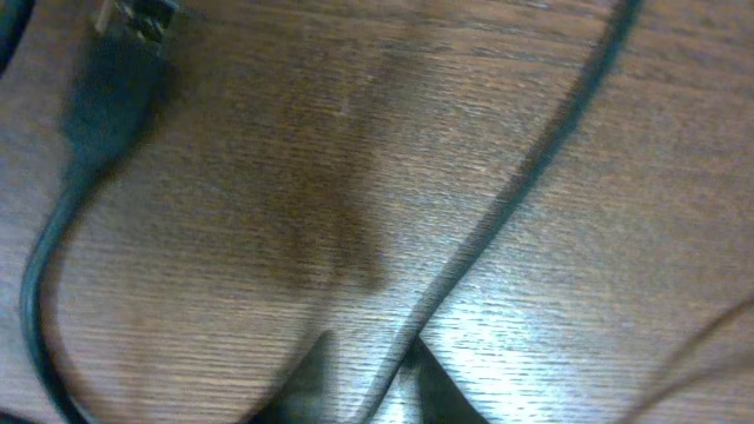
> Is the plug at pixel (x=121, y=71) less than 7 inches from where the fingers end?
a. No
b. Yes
b.
